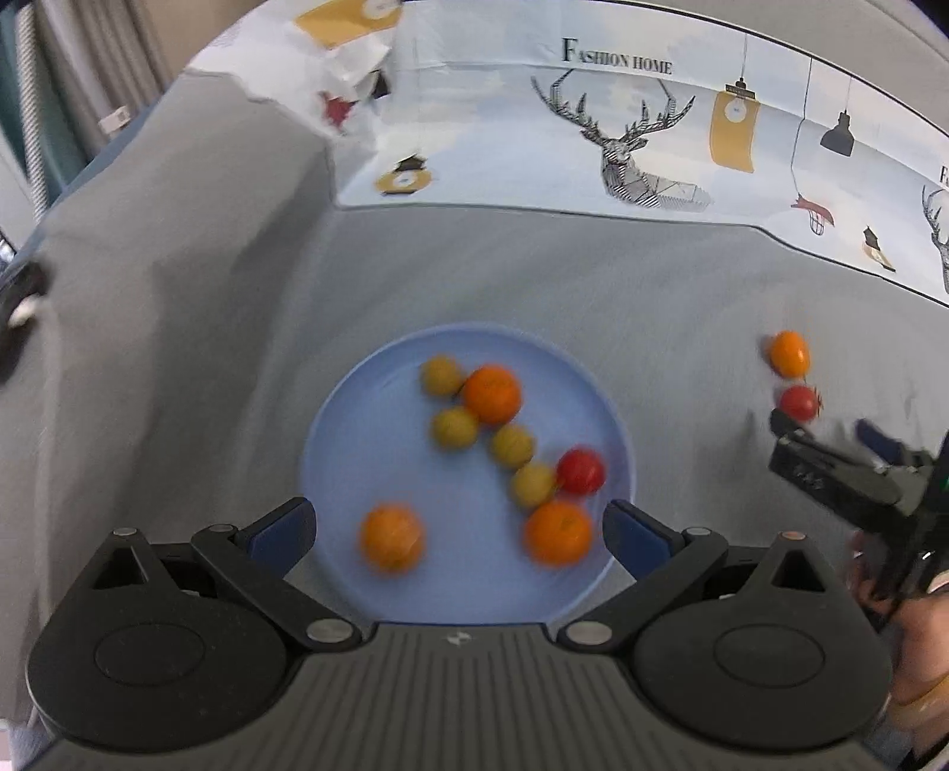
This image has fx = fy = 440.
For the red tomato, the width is 31 mm.
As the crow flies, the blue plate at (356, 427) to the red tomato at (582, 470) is 144 mm.
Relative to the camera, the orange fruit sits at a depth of 288 mm.
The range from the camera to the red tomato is 249 mm.
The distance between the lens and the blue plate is 280 mm.
